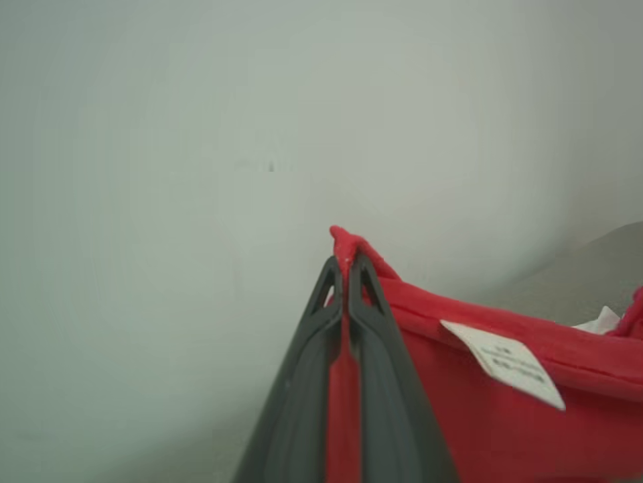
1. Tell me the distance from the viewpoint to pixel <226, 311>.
45.0 cm
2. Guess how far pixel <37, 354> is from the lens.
39.0 cm
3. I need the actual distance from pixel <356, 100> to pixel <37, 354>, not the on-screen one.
49.3 cm
